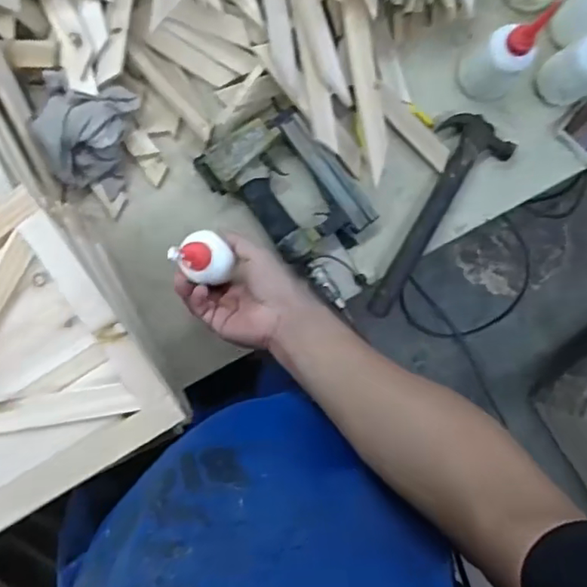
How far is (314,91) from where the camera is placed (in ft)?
2.129

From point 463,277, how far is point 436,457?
1030 millimetres

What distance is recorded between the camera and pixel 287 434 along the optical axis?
476mm

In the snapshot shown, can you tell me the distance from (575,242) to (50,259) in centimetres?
138.7

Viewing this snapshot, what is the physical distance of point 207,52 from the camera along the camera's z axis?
645 mm

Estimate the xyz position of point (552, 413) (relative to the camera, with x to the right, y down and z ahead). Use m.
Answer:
(0.602, 0.279, 1.314)

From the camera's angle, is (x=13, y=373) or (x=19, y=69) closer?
(x=13, y=373)

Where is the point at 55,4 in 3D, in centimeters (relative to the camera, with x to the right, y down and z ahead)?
(-25.5, -30.9, 57.3)

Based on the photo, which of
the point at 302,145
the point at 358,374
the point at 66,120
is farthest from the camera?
the point at 302,145

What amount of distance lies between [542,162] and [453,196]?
0.130 m

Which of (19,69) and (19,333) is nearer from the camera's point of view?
(19,333)

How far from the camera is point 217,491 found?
1.317 feet

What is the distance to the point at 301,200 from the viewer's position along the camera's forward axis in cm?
69.4

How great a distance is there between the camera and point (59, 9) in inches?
22.65

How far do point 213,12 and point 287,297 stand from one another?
1.148 ft

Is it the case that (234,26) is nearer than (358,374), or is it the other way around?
(358,374)

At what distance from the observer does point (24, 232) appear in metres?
0.489

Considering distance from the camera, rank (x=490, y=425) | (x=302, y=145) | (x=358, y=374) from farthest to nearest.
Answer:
(x=302, y=145) > (x=358, y=374) > (x=490, y=425)

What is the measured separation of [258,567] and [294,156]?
486 mm

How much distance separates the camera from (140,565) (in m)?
0.341

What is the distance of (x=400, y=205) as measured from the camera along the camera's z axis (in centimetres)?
70.2

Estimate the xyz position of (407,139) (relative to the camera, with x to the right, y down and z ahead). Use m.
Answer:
(0.139, -0.189, 0.677)

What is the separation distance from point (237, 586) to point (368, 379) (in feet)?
0.679
